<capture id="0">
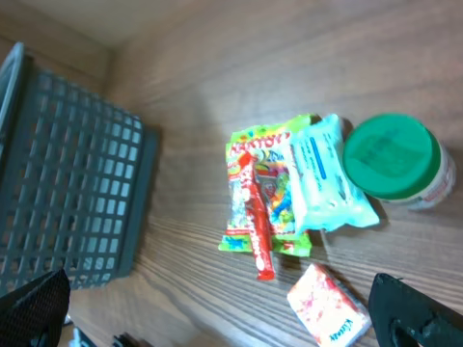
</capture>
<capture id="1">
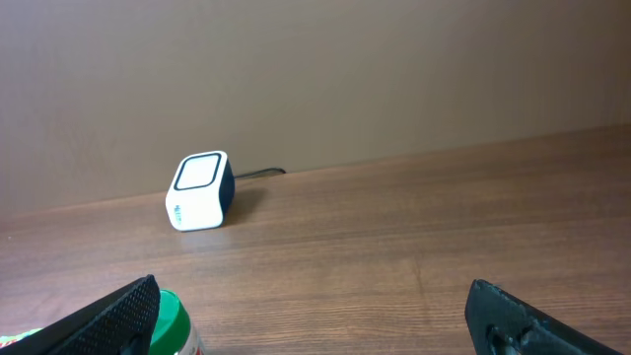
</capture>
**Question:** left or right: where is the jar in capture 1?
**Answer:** left

